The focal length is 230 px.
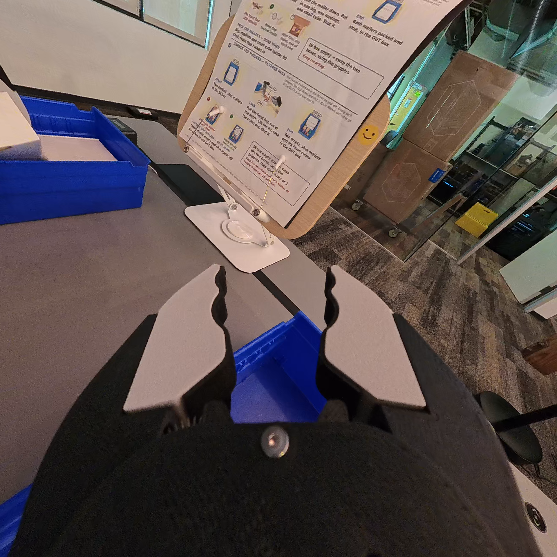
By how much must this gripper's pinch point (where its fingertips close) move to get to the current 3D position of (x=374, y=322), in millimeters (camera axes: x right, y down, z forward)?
(37, 23, -58)

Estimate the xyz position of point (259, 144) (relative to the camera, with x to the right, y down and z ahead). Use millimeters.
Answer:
(-30, -212, 371)

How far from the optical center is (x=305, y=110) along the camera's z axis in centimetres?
33.5

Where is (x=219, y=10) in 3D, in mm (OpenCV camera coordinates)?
(-648, -2924, 2551)

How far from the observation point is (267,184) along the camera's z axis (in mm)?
369

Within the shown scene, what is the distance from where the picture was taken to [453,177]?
4361mm

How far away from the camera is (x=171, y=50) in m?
2.493

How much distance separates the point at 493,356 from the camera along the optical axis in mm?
1964

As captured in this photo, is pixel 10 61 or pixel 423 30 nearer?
pixel 423 30

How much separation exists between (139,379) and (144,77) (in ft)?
11.580

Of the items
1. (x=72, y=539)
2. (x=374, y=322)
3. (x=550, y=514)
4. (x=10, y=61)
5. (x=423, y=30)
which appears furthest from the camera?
(x=10, y=61)

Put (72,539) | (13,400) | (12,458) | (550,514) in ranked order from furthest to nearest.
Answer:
(550,514) > (13,400) > (12,458) > (72,539)

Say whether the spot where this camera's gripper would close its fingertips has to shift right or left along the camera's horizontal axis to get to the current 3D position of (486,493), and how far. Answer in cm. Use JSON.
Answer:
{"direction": "right", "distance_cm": 4.2}

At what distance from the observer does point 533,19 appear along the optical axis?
11.699 ft

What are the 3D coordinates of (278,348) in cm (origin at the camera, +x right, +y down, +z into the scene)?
(-0.1, 10.4, 34.7)

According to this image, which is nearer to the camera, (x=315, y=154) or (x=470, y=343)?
(x=315, y=154)

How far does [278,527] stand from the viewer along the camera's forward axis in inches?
1.55

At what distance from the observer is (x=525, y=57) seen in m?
4.069

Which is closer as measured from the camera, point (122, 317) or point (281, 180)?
point (122, 317)

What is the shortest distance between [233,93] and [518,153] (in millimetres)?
6043

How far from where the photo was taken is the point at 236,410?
0.295m

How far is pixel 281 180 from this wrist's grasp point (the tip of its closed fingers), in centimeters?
25.8

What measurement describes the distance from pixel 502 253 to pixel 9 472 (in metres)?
6.230

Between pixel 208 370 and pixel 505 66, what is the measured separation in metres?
6.980

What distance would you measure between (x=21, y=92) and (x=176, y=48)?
1508mm

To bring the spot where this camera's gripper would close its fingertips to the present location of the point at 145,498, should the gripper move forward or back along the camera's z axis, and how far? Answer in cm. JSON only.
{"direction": "back", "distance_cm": 10.3}

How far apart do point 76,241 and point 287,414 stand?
41.3 cm
